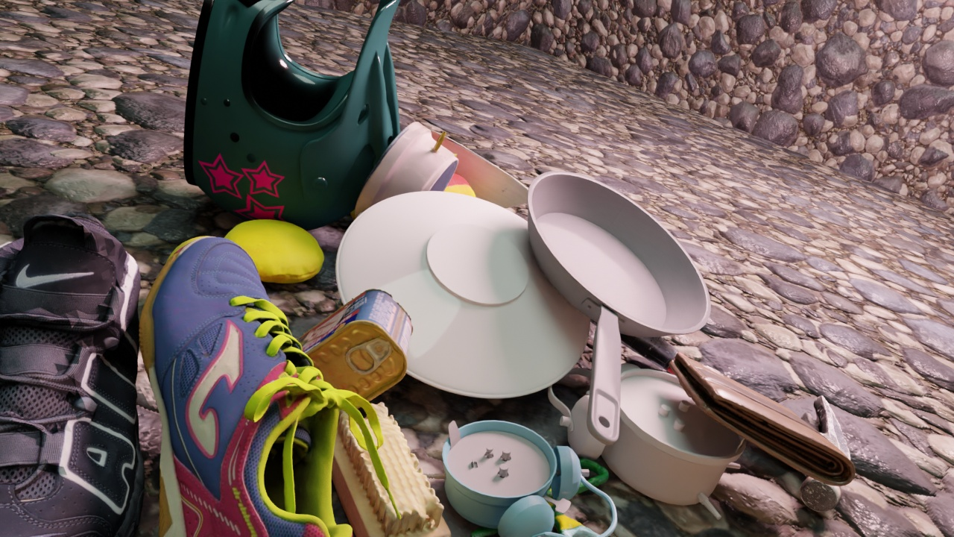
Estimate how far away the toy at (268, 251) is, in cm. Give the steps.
Edges: (225, 237), (315, 238)
Real size ≈ 8.7 cm
Size in pixels = √((315 − 225)² + (238 − 237)²) = 90 px
Focal length ≈ 680 px
Depth = focal length × real size ÷ size in pixels = 680 × 8.7 ÷ 90 = 65.7 cm
